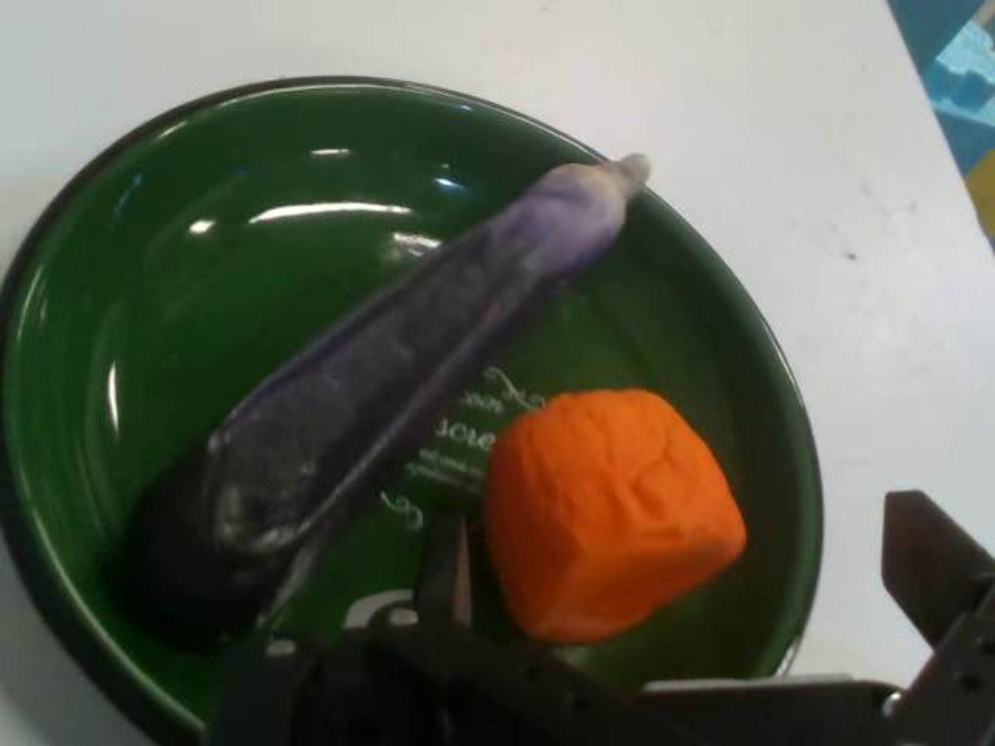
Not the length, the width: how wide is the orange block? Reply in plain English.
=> Probably around 2.5 in.
